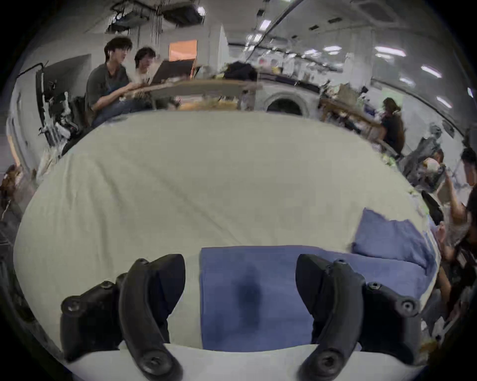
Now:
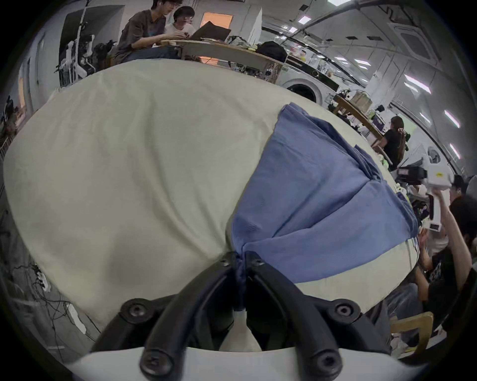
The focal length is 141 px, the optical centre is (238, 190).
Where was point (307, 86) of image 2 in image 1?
[288, 99]
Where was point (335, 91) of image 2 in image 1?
[317, 93]
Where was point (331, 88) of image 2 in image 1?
[312, 91]
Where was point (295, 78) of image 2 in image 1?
[274, 93]
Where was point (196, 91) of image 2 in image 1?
[146, 213]
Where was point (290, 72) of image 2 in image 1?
[266, 89]
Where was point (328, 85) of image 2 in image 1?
[309, 89]
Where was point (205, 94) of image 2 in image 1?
[157, 219]
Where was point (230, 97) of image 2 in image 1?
[189, 209]
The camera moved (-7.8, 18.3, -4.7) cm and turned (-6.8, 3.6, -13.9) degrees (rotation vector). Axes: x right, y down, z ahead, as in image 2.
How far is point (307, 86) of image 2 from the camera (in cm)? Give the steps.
In image 1: (288, 99)
Lens distortion: too large to triangulate
Estimated depth ≈ 96.8 cm
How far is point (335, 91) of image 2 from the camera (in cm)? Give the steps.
In image 1: (317, 93)
Lens distortion: too large to triangulate
Estimated depth ≈ 91.6 cm
